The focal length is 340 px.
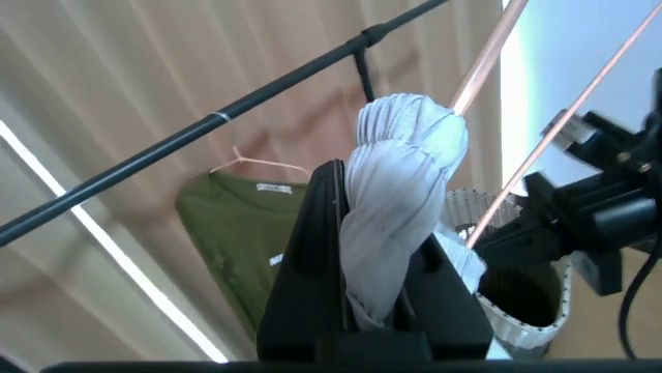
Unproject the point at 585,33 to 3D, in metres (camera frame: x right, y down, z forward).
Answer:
(0.798, -0.461, 1.024)

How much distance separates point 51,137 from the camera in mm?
542

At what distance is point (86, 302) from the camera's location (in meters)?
0.689

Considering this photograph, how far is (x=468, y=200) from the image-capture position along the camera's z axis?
1.182m

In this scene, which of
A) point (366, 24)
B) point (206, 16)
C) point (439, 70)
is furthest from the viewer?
point (439, 70)

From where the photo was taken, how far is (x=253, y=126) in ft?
2.413

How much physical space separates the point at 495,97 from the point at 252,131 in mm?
1038

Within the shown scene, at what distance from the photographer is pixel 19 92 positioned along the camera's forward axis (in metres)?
0.506

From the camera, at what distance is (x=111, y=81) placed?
56.9cm

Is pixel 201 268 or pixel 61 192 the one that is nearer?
pixel 61 192

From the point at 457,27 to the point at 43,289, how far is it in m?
1.254

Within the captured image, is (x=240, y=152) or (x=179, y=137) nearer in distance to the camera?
(x=179, y=137)

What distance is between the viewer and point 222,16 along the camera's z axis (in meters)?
0.638

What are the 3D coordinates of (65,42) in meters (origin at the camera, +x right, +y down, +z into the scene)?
(-0.401, -0.218, 0.521)

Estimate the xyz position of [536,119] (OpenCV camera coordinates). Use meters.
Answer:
(0.813, -0.250, 1.292)

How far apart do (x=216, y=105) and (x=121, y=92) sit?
16.9cm

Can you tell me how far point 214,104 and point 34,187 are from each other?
1.080 feet

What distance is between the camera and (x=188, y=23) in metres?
0.608

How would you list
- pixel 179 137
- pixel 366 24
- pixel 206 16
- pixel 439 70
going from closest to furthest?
pixel 179 137 → pixel 206 16 → pixel 366 24 → pixel 439 70

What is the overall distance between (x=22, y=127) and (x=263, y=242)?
41.8 centimetres

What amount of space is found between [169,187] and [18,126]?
0.800 ft

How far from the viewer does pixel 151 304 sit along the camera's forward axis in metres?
0.719

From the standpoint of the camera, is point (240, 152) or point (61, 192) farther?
point (240, 152)
